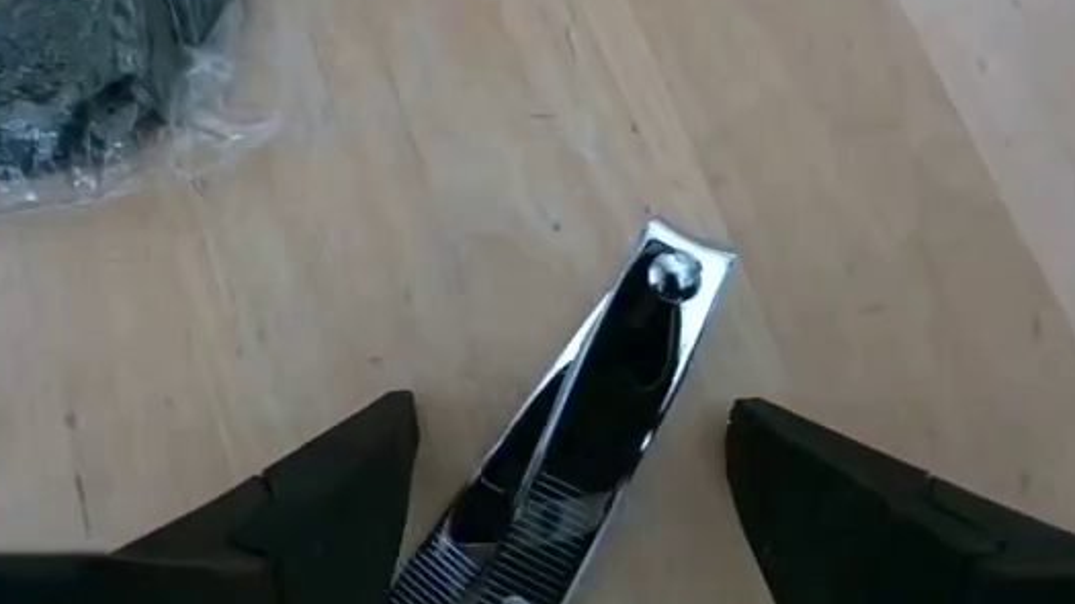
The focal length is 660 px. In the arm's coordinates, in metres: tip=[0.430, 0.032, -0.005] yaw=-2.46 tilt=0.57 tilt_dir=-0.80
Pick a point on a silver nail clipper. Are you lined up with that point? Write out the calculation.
Silver nail clipper: pixel (590, 416)
Where the gripper would land: (563, 418)
Error right in the picture ~ 0.004 m
Error up in the picture ~ 0.000 m
Picture right, in the arm's axes = (cos(yaw), sin(yaw)) = (cos(-2.46), sin(-2.46)) = (-0.777, -0.630)
Picture up, in the arm's axes = (-sin(yaw), cos(yaw)) = (0.630, -0.777)
Move = error right * picture right + error up * picture up = 0.004 * (-0.777, -0.630) + 0.000 * (0.630, -0.777) = (-0.003, -0.003) m
Target = tip + move = (0.430, 0.032) + (-0.003, -0.003) = (0.427, 0.029) m
Length of the move = sqrt((-0.003)**2 + (-0.003)**2) = 0.004 m
Lined up (within 0.02 m)? 0.004 < 0.02, so yes
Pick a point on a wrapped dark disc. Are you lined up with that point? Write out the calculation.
Wrapped dark disc: pixel (9, 37)
Where the gripper would land: (563, 418)
Error right in the picture ~ -0.086 m
Error up in the picture ~ 0.059 m
Picture right, in the arm's axes = (cos(yaw), sin(yaw)) = (cos(-2.46), sin(-2.46)) = (-0.777, -0.630)
Picture up, in the arm's axes = (-sin(yaw), cos(yaw)) = (0.630, -0.777)
Move = error right * picture right + error up * picture up = -0.086 * (-0.777, -0.630) + 0.059 * (0.630, -0.777) = (0.104, 0.008) m
Target = tip + move = (0.430, 0.032) + (0.104, 0.008) = (0.534, 0.040) m
Length of the move = sqrt(0.104**2 + 0.008**2) = 0.104 m
Lined up (within 0.02 m)? 0.104 >= 0.02, so no
